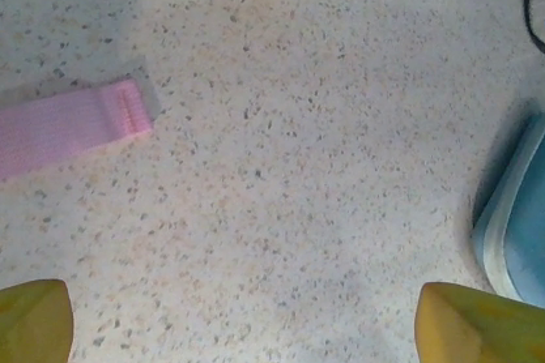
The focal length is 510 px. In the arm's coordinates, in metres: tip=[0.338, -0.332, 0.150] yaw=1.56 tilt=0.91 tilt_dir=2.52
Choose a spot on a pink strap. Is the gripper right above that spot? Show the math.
Pink strap: pixel (15, 145)
Where the gripper would land: (40, 273)
Error right in the image ≈ -0.016 m
Error up in the image ≈ 0.050 m
Image right, in the arm's axes = (cos(yaw), sin(yaw)) = (cos(1.56), sin(1.56)) = (0.011, 1.000)
Image up, in the arm's axes = (-sin(yaw), cos(yaw)) = (-1.000, 0.011)
Move = error right × image right + error up × image up = -0.016 × (0.011, 1.000) + 0.050 × (-1.000, 0.011) = (-0.050, -0.015) m
Target = tip + move = (0.338, -0.332) + (-0.050, -0.015) = (0.288, -0.347) m
Length of the move = √((-0.050)² + (-0.015)²) = 0.052 m
Lined up (within 0.02 m)? 0.052 ≥ 0.02, so no
